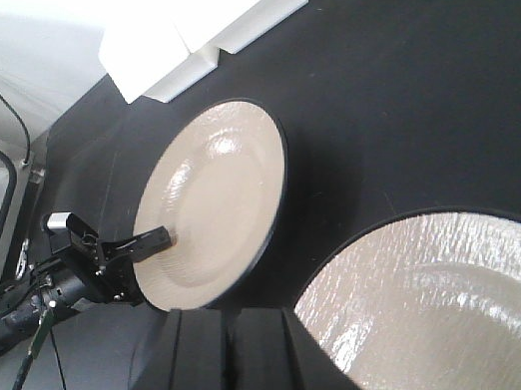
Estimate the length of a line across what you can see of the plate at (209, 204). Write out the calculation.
True size ≈ 19.7 cm
Edges: (168, 309), (251, 103)
Size in pixels = √((251 - 168)² + (309 - 103)²) = 222 px
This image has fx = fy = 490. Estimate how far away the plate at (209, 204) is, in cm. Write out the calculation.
Distance from the camera = focal length · true size / size in pixels = 490 · 19.7 / 222 = 43.5 cm
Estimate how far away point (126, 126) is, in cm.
83.5
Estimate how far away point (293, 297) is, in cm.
40.6
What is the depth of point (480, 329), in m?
0.25
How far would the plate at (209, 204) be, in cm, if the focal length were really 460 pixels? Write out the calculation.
Distance from the camera = focal length · true size / size in pixels = 460 · 19.7 / 222 = 40.8 cm
